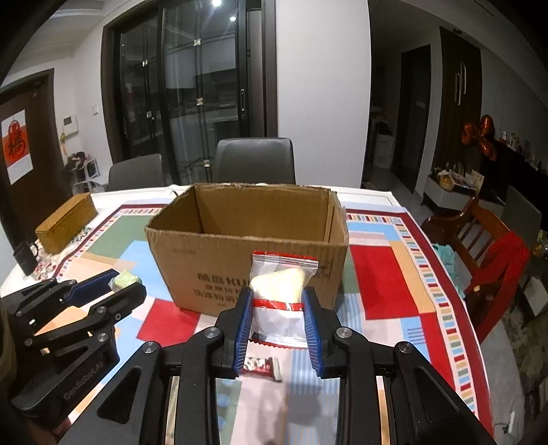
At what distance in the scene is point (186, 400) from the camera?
4.1 centimetres

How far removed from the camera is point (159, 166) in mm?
790

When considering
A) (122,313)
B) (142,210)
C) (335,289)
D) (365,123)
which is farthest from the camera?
(365,123)

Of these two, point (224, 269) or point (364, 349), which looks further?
point (224, 269)

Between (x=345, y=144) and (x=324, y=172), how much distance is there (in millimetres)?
239

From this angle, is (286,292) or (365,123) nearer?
(286,292)

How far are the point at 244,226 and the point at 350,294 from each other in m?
0.210

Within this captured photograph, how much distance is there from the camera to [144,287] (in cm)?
13.5

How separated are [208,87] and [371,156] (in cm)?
273.8

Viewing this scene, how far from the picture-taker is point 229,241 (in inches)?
7.76

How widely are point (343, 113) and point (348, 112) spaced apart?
0.036m

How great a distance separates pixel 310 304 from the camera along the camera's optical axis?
96mm

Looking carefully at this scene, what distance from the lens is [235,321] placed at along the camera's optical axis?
0.269 ft

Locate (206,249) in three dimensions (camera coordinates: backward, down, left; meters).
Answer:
(-0.207, 0.014, 0.072)

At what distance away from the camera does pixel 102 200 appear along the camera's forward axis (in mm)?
696

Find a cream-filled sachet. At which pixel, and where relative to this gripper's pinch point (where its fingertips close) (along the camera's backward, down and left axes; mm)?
(283, 291), offset (14, -5, -2)

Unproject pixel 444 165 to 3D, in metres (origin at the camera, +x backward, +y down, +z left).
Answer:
(-1.745, -0.805, -1.907)

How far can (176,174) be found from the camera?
161.0cm
